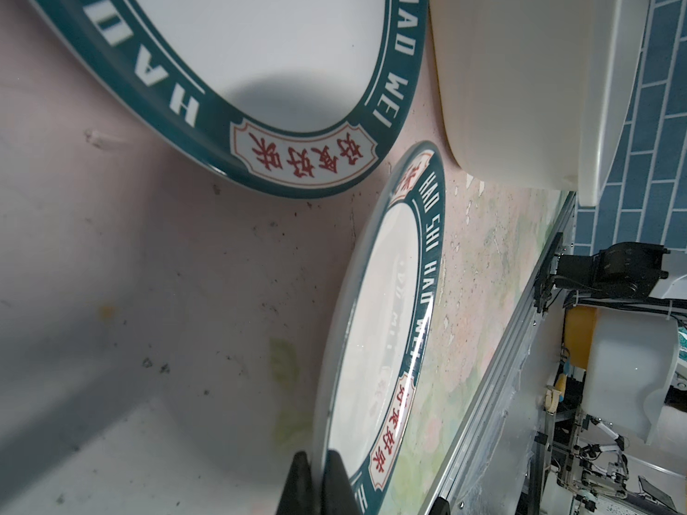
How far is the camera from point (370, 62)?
0.159 m

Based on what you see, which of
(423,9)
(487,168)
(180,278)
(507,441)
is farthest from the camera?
(507,441)

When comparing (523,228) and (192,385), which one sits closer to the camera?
(192,385)

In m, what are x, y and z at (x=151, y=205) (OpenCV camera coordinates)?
(-0.059, -0.015, 0.091)

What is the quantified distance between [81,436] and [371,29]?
0.189 metres

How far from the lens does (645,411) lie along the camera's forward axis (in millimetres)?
836

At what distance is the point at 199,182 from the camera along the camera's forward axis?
103 mm

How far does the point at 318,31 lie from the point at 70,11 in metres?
0.090

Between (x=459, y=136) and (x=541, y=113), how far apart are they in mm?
51

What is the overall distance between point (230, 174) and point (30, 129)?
46 millimetres

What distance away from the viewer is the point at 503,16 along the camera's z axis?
18.0 cm

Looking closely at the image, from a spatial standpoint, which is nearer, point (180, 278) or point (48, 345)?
point (48, 345)

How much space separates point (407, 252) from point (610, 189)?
35.67 inches

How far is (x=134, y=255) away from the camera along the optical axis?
88mm

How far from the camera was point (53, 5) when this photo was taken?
61mm

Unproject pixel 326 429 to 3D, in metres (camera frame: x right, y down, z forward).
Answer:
(-0.005, 0.042, 0.079)

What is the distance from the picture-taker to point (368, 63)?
158 millimetres

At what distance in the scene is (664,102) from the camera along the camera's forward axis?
2.407 feet

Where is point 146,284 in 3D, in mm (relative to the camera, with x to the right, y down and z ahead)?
(-62, 8, 91)

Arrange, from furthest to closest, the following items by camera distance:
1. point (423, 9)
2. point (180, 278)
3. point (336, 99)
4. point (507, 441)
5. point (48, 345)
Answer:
point (507, 441)
point (423, 9)
point (336, 99)
point (180, 278)
point (48, 345)

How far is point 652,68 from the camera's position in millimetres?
723

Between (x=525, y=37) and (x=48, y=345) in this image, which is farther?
(x=525, y=37)
